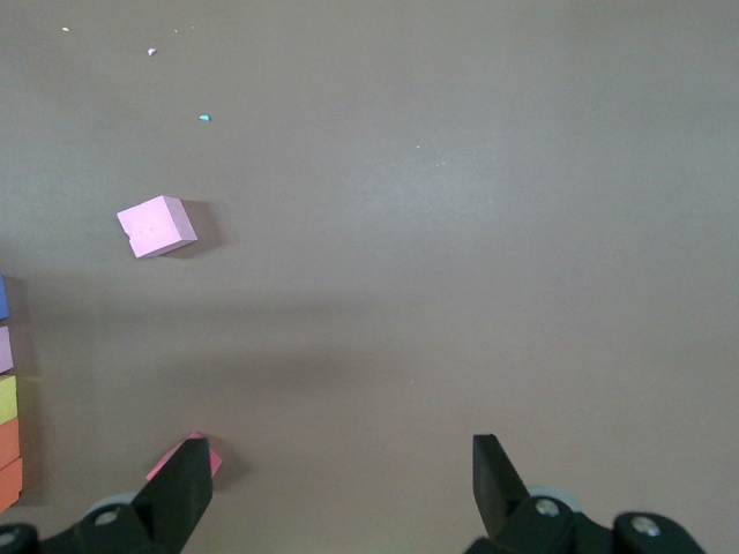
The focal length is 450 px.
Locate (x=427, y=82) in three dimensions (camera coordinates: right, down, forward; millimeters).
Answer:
(74, -263, 596)

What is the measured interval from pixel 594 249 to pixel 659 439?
304 millimetres

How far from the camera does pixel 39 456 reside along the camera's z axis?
0.637m

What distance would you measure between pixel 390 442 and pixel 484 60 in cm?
54.7

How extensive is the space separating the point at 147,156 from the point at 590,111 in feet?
1.983

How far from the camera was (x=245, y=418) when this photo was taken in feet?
2.094

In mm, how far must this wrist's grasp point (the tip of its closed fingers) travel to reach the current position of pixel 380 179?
486

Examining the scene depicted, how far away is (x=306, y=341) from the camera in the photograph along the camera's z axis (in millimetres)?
629

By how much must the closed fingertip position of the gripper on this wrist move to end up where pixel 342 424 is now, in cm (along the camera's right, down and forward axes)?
(-3.2, 15.0, 47.9)

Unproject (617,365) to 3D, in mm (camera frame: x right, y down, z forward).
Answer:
(355, 126, 644)

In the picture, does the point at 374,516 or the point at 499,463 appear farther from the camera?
the point at 374,516

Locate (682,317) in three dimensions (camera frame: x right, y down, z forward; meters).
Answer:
(0.449, 0.057, 0.639)

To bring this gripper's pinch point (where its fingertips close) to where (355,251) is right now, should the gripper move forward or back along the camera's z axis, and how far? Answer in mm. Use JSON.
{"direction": "forward", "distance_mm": 454}

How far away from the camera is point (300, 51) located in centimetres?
58.8

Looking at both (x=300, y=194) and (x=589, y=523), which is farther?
(x=300, y=194)

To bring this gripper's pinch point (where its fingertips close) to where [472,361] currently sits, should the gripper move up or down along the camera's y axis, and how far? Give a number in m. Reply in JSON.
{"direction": "down", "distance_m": 0.059}

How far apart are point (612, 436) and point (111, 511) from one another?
714 mm

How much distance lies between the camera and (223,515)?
65.3 centimetres

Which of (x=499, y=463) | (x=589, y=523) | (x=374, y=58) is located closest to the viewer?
(x=589, y=523)

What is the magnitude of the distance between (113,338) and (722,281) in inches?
34.17

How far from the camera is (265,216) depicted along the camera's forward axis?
2.000 feet

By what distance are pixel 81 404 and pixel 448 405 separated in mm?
524

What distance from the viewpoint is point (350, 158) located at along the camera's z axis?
604 millimetres

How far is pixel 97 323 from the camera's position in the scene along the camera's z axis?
61.9 cm

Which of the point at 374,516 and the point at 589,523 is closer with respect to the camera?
the point at 589,523

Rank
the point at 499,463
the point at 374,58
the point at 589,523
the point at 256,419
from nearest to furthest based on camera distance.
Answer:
the point at 589,523 → the point at 499,463 → the point at 374,58 → the point at 256,419

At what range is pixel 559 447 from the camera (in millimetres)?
655
